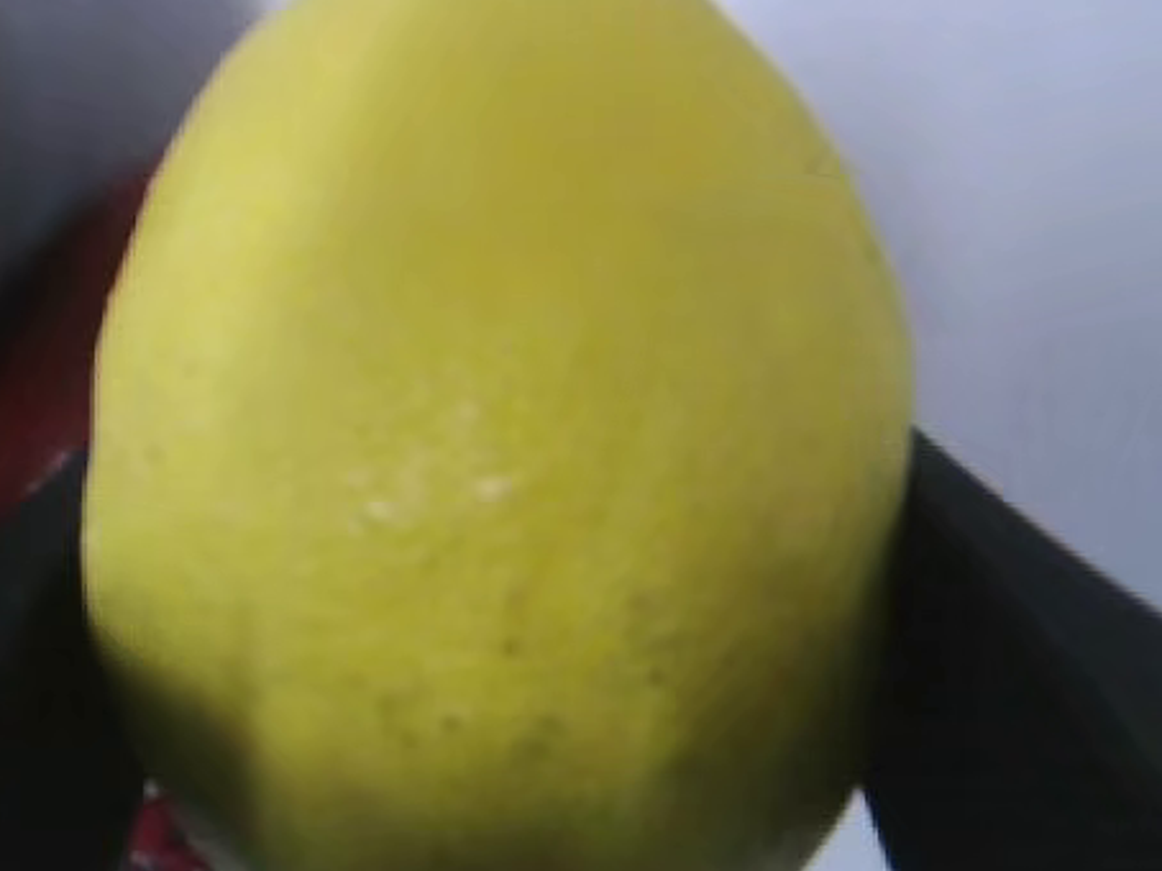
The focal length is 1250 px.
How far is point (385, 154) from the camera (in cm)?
7.7
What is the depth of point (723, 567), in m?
0.075
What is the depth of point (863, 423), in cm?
8.6
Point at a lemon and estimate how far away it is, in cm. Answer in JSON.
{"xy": [500, 426], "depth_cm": 7.2}
